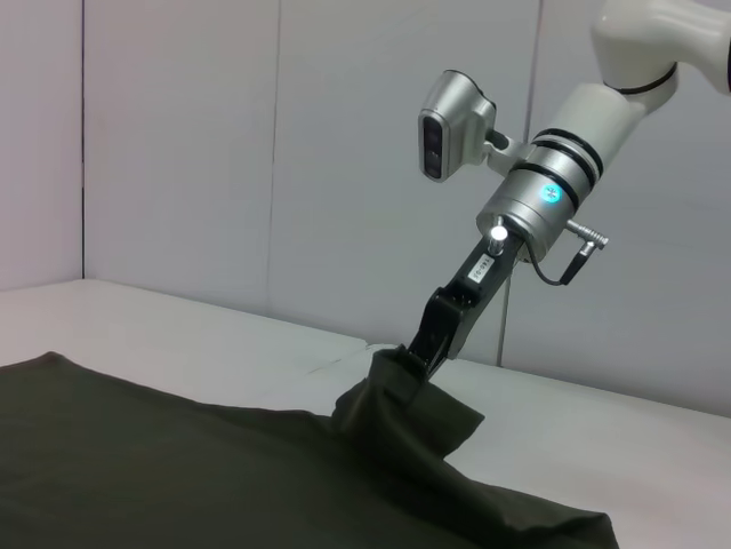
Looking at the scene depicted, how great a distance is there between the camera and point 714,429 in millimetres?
752

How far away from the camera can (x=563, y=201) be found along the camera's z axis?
1.742 ft

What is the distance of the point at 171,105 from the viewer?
110.0cm

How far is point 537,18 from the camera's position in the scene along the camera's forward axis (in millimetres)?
836

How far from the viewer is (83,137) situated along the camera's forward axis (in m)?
1.183

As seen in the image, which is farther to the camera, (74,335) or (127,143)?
(127,143)

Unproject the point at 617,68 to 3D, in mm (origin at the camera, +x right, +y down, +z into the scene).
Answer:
(195, -158, 528)

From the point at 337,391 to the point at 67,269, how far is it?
649mm

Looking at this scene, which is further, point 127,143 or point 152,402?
point 127,143

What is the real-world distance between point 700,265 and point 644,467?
272mm

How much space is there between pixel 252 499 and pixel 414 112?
1.881 feet

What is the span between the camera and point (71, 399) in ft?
2.275

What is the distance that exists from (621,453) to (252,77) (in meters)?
0.713

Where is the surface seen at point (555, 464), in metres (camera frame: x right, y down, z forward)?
(0.179, 0.168, 0.633)

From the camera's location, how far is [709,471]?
2.111 feet

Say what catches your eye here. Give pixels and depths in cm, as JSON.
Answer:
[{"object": "pale panelled wall", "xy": [229, 138], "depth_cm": 106.3}]

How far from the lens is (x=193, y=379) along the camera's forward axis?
30.78 inches

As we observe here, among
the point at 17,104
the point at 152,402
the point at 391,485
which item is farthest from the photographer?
the point at 17,104
